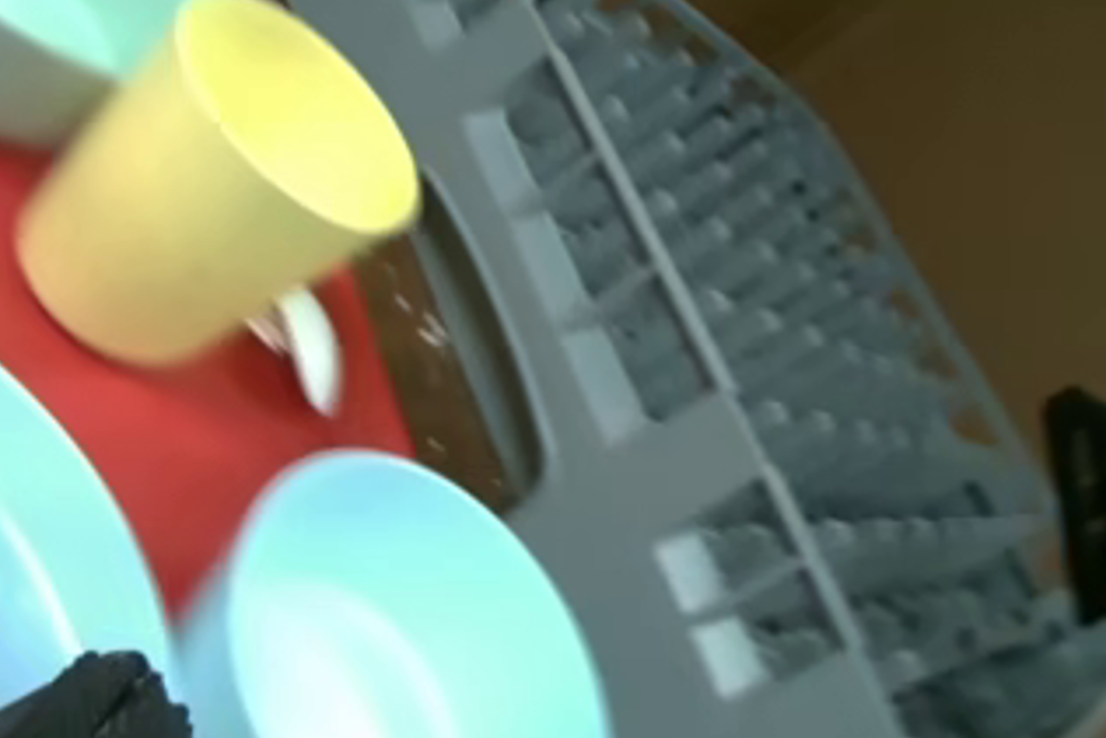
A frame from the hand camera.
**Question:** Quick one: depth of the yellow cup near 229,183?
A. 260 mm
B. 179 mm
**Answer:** A

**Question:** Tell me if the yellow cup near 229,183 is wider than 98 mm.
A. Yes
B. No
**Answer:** B

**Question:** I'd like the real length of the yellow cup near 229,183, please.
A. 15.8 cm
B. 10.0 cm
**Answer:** B

